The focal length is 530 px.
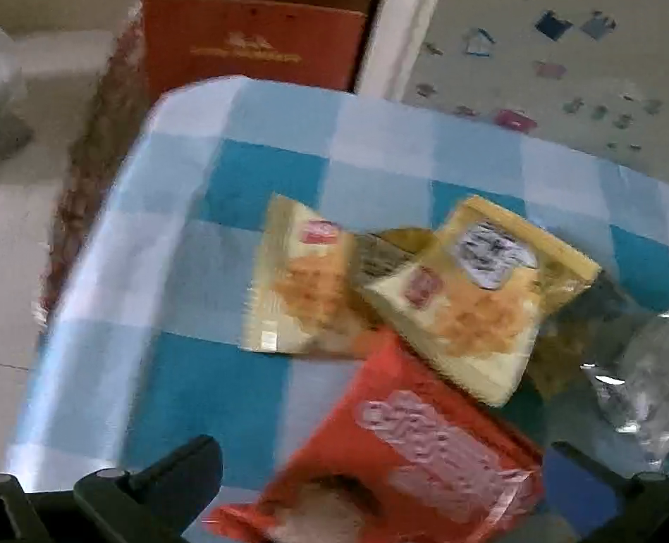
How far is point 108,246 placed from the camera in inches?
8.65

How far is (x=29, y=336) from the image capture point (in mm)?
463

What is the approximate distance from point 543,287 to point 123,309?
0.554 feet

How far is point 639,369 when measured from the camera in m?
0.19

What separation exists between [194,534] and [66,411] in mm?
68

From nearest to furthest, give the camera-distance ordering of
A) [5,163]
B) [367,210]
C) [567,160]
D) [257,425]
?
[257,425], [367,210], [567,160], [5,163]

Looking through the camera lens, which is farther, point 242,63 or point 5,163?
point 5,163

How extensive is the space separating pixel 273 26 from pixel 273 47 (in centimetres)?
2.4

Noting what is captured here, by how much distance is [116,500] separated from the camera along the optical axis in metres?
0.09

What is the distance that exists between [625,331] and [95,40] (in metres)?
0.82

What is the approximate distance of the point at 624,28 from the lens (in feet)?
0.76

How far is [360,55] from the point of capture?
48.4 cm

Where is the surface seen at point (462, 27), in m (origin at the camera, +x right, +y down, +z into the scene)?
(0.065, -0.132, 0.253)

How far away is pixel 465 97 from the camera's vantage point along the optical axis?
11.47 inches

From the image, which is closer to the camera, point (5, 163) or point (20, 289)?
point (20, 289)

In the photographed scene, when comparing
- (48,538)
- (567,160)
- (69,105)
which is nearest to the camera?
(48,538)

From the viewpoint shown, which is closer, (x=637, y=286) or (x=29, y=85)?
(x=637, y=286)

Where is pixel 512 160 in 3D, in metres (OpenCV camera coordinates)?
(0.102, -0.066, 0.288)

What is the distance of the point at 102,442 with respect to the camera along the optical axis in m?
0.17

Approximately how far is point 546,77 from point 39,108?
0.65 m

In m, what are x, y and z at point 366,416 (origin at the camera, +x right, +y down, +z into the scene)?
(0.010, 0.047, 0.167)

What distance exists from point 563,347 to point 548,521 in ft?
0.24

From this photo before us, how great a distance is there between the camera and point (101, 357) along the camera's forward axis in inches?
7.53
